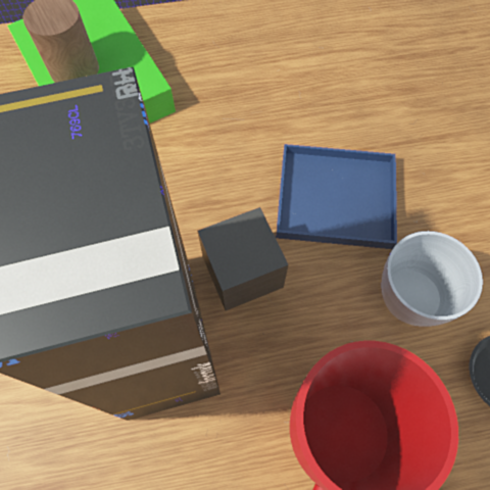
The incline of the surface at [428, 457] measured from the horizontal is 89°.
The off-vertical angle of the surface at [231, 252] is 90°.
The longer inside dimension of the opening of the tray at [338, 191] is 7.8 centimetres.
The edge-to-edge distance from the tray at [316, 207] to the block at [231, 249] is 1.0 centimetres.
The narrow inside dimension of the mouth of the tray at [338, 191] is 6.9 centimetres.
